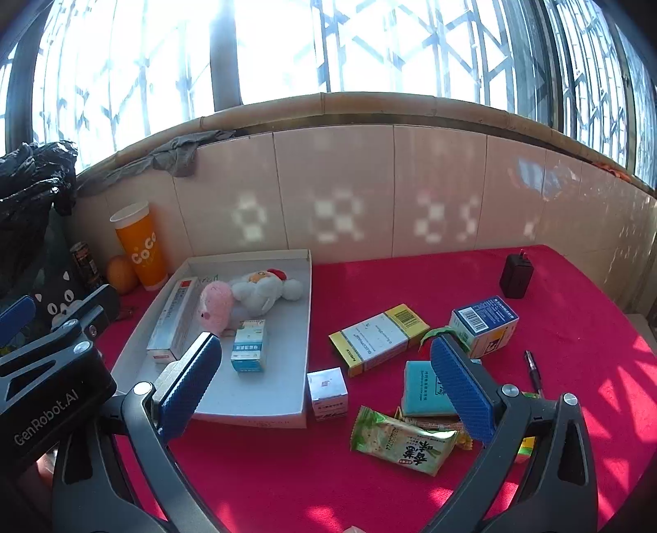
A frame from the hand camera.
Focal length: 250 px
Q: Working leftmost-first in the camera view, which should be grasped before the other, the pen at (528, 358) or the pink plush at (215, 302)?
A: The pink plush
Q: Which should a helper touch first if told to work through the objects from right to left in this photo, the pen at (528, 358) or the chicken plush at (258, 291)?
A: The pen
